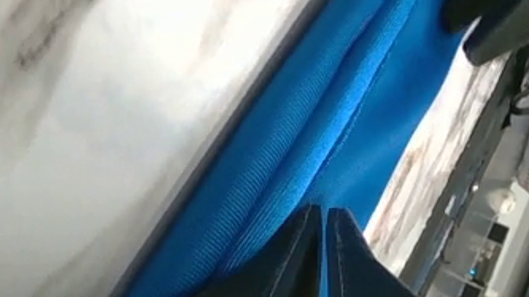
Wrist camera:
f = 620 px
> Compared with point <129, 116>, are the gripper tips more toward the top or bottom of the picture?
Bottom.
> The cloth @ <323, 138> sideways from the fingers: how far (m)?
Right 0.003 m.
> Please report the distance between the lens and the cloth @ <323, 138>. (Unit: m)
0.122 m.
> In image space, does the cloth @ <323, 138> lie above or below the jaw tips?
Above.
